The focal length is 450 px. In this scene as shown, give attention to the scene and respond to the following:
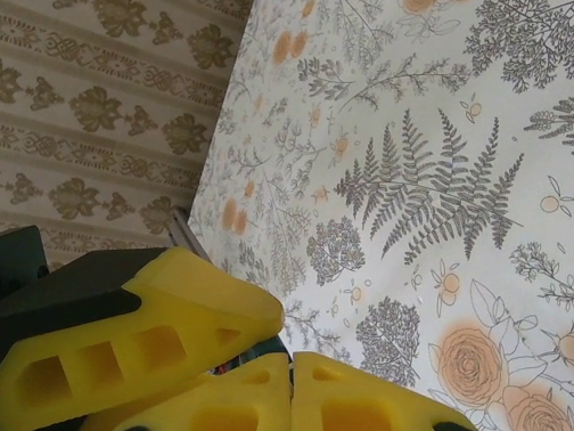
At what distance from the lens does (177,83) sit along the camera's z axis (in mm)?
680

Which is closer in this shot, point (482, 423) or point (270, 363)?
point (270, 363)

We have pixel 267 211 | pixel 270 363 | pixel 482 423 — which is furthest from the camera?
pixel 267 211

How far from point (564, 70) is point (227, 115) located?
0.460m

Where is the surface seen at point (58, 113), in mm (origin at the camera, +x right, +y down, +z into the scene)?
(-327, -146, 626)

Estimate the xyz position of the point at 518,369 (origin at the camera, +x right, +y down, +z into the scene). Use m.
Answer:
(0.108, 0.072, 0.208)

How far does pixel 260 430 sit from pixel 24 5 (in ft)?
2.228

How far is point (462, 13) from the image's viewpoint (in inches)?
10.80

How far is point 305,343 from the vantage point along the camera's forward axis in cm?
35.8

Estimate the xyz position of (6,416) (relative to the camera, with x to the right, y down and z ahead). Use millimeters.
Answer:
(-58, 41, 91)

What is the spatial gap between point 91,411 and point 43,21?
637 mm

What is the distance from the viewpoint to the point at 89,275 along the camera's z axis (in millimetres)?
107

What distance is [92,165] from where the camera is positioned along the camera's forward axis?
2.199 feet

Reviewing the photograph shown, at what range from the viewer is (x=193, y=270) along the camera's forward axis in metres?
0.114

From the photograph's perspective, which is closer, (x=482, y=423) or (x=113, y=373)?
(x=113, y=373)

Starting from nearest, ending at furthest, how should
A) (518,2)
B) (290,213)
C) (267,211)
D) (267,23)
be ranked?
(518,2) < (290,213) < (267,211) < (267,23)

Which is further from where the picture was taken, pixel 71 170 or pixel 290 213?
pixel 71 170

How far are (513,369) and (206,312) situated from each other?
0.568ft

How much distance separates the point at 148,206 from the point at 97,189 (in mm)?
83

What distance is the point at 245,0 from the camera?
679 millimetres

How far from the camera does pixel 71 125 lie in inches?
25.16

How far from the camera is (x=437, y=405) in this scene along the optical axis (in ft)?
0.227

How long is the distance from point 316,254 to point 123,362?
277mm
